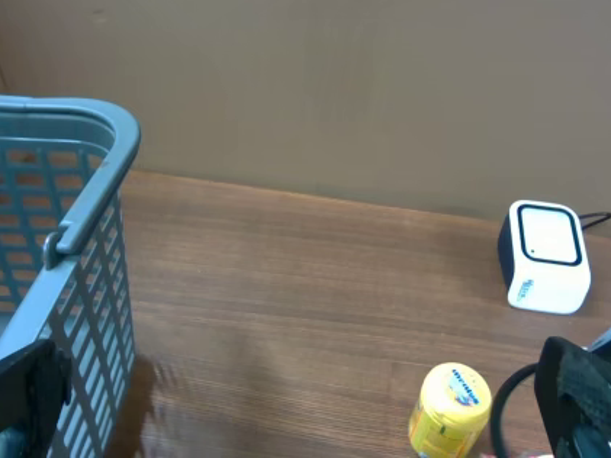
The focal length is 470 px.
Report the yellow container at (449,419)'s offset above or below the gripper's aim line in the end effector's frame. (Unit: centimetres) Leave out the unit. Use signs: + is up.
-25.8

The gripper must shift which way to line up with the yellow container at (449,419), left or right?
right

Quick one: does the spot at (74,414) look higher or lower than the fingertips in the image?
lower

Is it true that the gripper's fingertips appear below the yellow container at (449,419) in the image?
no

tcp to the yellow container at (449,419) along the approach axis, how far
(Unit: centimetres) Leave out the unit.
19.3

